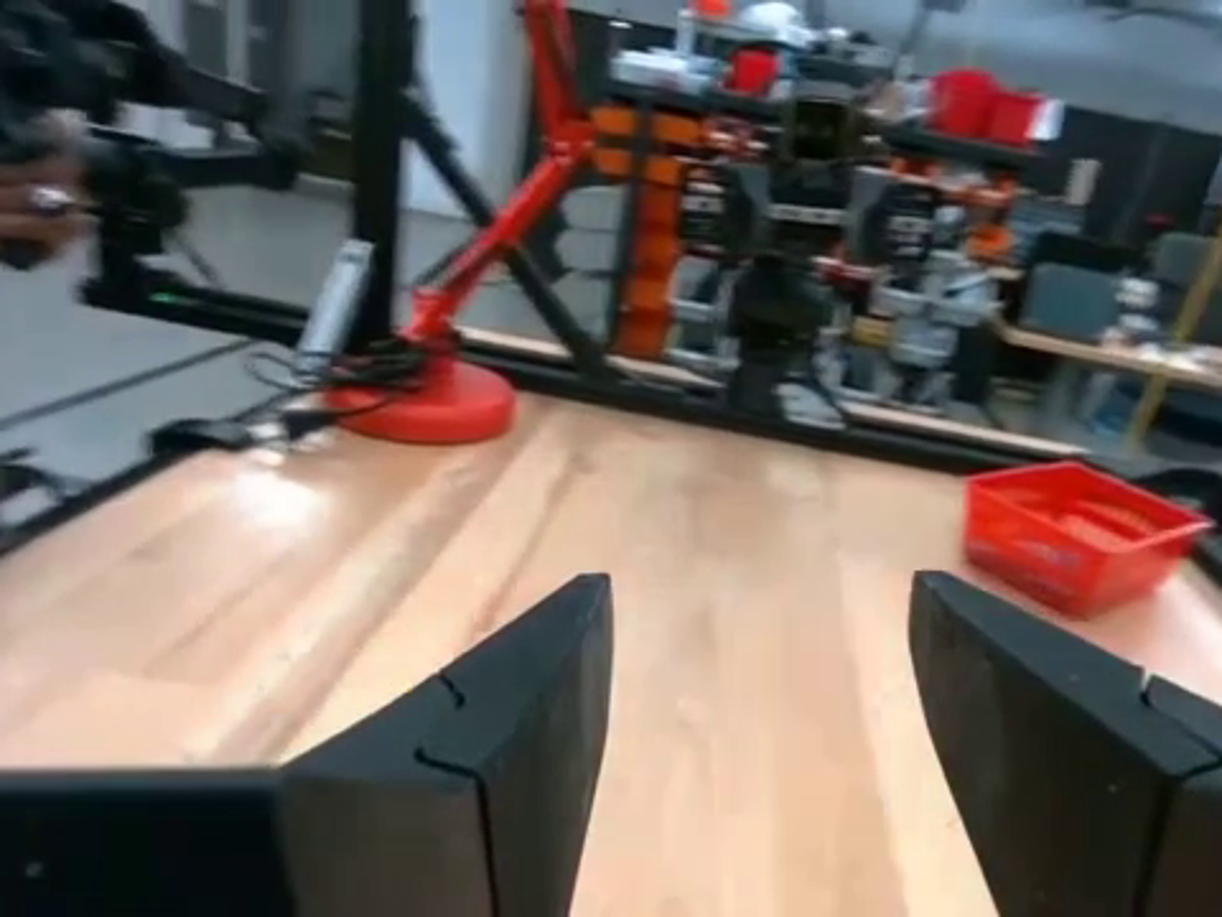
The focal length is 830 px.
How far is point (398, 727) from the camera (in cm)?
6.5
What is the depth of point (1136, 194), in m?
3.27
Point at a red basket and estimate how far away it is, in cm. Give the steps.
Location: (1029, 533)
Edge pixels: (968, 493), (1164, 578)
Apparent size = √((1164 - 968)² + (578 - 493)²) = 214 px
Real size ≈ 14.4 cm
Distance = focal length · real size / apparent size = 830 · 14.4 / 214 = 55.9 cm
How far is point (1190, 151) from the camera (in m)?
3.23
